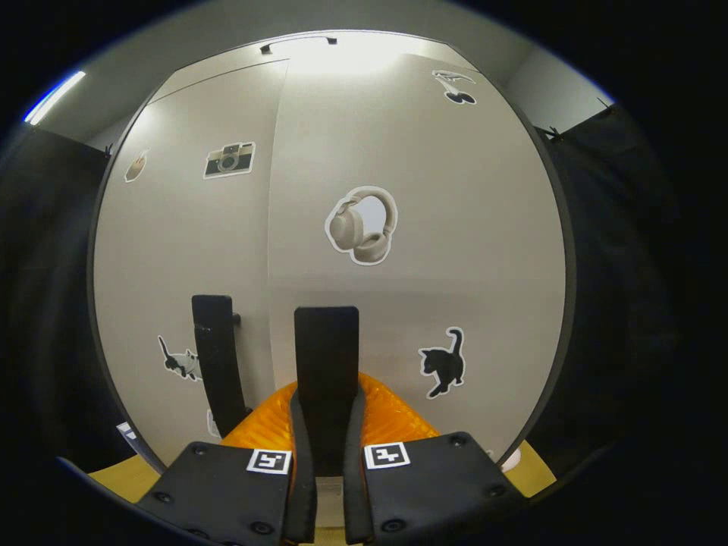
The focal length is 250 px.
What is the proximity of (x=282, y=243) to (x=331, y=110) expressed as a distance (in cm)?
13.4

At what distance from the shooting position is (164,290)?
0.496 feet

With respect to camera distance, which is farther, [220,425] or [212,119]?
[212,119]

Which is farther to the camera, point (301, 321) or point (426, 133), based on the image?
point (426, 133)

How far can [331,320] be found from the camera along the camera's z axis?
0.11 m

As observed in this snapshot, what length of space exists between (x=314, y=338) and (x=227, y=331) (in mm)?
59

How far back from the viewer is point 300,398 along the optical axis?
102 mm

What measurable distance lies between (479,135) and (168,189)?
28.1 centimetres

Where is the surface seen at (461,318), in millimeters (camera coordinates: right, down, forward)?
(67, 34, 152)

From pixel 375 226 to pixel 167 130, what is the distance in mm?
264

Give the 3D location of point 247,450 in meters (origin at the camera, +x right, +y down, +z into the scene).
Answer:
(-0.036, 0.070, 0.055)

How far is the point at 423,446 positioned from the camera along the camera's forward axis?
0.06 m

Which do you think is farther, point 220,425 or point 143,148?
point 143,148

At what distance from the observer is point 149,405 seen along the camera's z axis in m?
0.15

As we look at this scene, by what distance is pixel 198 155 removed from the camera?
0.514 feet

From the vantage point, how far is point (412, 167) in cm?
15.5

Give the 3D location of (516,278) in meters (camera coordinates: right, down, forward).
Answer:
(0.114, 0.004, 0.155)

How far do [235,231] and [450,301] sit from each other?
160mm

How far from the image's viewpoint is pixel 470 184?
0.16 m

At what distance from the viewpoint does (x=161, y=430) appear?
146mm

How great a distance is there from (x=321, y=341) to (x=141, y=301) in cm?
18.3
